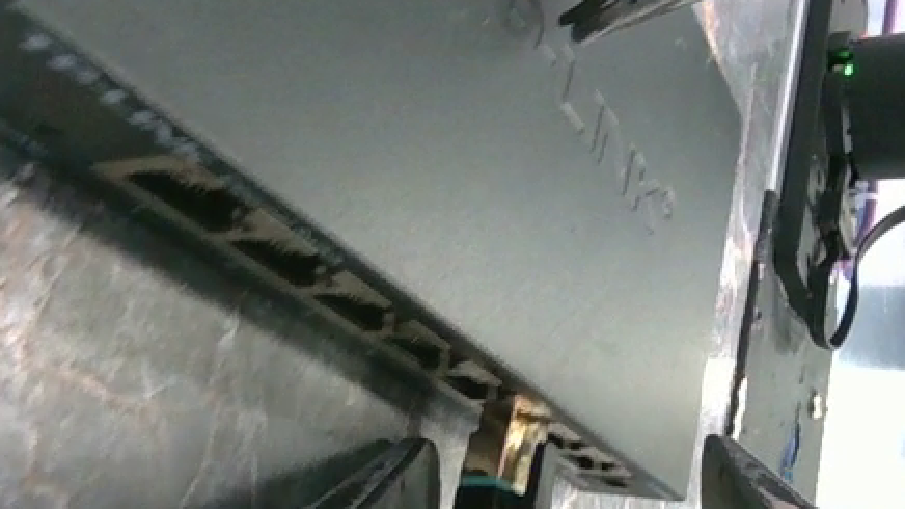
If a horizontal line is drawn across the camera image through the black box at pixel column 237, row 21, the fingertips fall below it.
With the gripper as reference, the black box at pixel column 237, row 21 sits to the left.
